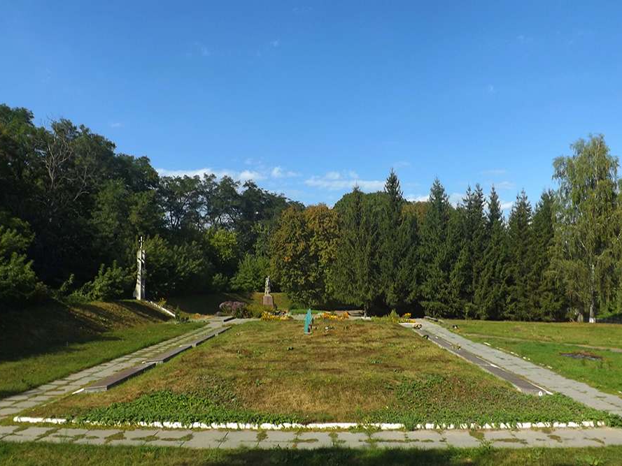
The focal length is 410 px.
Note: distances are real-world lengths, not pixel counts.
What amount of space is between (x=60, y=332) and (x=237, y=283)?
26349 millimetres

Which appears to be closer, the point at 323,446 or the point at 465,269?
the point at 323,446

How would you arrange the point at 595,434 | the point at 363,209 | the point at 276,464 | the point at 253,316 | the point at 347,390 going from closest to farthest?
1. the point at 276,464
2. the point at 595,434
3. the point at 347,390
4. the point at 253,316
5. the point at 363,209

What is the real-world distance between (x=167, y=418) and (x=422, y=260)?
84.6ft

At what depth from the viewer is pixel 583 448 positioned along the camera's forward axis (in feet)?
15.2

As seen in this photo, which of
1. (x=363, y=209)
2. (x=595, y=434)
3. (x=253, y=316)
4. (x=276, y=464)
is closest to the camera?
(x=276, y=464)

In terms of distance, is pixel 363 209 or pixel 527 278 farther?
pixel 363 209

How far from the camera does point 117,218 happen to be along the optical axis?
28.3m

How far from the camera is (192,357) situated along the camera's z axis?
9.92 m

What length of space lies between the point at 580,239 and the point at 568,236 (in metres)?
0.68

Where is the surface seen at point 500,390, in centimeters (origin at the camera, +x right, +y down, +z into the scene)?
(312, 260, 673)

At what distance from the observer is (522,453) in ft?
14.5

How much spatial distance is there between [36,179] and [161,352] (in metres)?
20.3

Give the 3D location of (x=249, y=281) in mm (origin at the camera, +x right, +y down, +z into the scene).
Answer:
(-5980, 4781, 40291)

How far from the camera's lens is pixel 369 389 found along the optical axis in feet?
21.4

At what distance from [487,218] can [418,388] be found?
85.6 feet

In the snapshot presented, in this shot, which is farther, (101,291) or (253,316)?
(253,316)

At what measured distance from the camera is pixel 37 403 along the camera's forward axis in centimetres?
644

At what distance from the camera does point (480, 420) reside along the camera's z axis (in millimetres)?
5308

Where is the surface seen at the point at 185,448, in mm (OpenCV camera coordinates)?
(-1375, 2366, 4535)

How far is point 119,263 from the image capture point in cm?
2397

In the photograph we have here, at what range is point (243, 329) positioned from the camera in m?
16.8

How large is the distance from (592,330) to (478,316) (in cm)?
759
